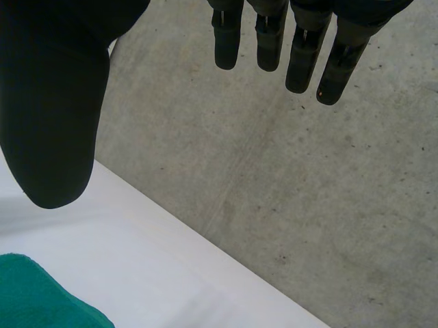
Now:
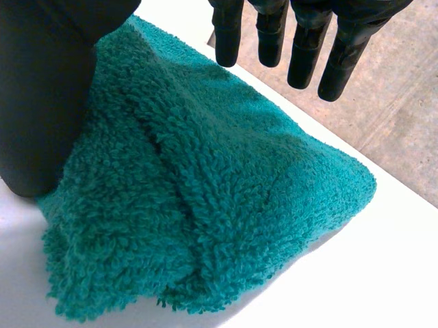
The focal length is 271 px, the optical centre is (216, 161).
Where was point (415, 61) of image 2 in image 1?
[227, 164]
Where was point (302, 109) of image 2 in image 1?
[158, 203]
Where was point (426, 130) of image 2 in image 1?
[243, 216]
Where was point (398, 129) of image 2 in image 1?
[226, 216]
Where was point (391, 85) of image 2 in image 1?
[216, 182]
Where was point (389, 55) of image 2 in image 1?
[210, 159]
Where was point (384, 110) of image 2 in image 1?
[214, 202]
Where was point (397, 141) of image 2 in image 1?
[227, 226]
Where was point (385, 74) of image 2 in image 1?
[211, 173]
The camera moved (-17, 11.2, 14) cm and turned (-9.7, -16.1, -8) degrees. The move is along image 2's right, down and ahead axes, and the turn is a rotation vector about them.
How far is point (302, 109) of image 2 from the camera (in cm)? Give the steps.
Same point in image 1: (158, 203)
Lens distortion: small
Without the rotation = (158, 203) rotated by (9.7, 16.1, 8) degrees = (233, 153)
Parallax in x = 233 - 302 = -69 px
Pixels from centre = 233 - 216 = 17 px
Depth = (focal length * move right - pixels from centre * move ahead) / parallax = (271 * (-17) - 17 * 14) / (-69) = (-4607 - 238) / (-69) = -4845 / (-69) = 70.2 cm
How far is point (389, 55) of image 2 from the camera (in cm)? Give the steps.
Same point in image 1: (210, 159)
Lens distortion: small
Without the rotation = (210, 159) rotated by (9.7, 16.1, 8) degrees = (292, 116)
Parallax in x = 292 - 389 = -97 px
Pixels from centre = 292 - 216 = 76 px
Depth = (focal length * move right - pixels from centre * move ahead) / parallax = (271 * (-17) - 76 * 14) / (-97) = (-4607 - 1064) / (-97) = -5671 / (-97) = 58.5 cm
